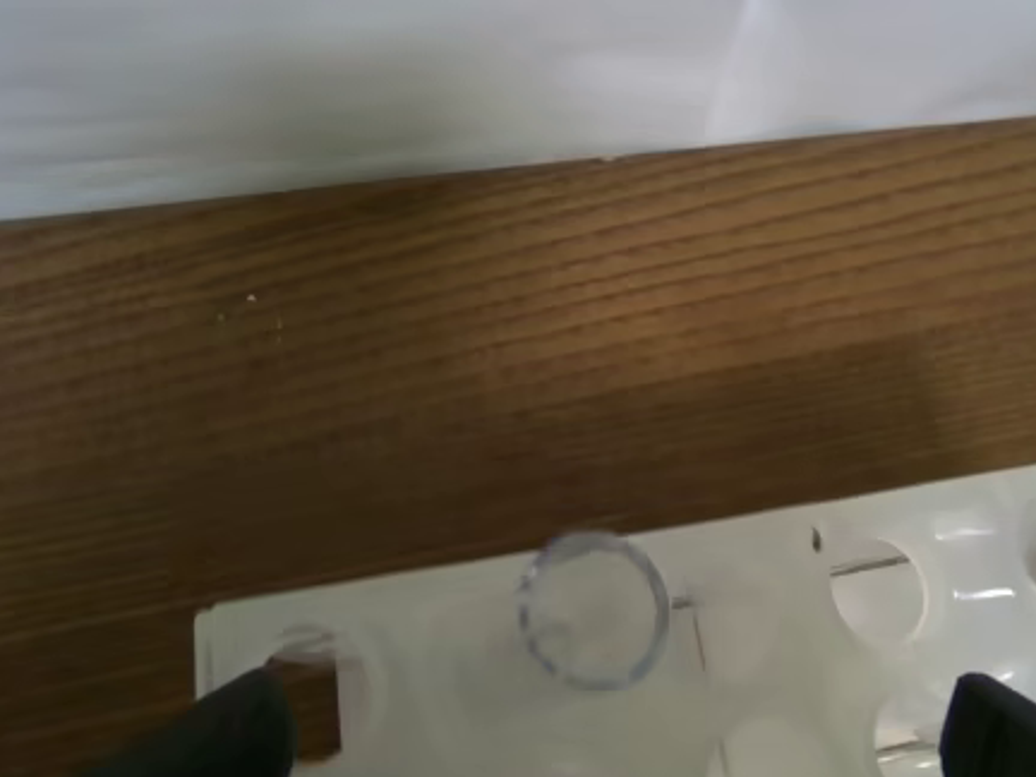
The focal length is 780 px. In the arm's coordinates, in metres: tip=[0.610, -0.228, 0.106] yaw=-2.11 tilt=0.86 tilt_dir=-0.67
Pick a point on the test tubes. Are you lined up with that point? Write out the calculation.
Test tubes: at (591, 607)
Spot straight below the gripper: (604, 724)
Offset right in the picture ≈ -0.003 m
Offset up in the picture ≈ 0.016 m
Picture right, in the arm's axes = (cos(yaw), sin(yaw)) = (cos(-2.11), sin(-2.11)) = (-0.513, -0.858)
Picture up, in the arm's axes = (-sin(yaw), cos(yaw)) = (0.858, -0.513)
Move = offset right × picture right + offset up × picture up = -0.003 × (-0.513, -0.858) + 0.016 × (0.858, -0.513) = (0.015, -0.006) m
Goal = tip + move = (0.610, -0.228) + (0.015, -0.006) = (0.625, -0.234) m
Distance to move = √(0.015² + (-0.006)²) = 0.016 m
Lined up (within 0.02 m)? 0.016 < 0.02, so yes
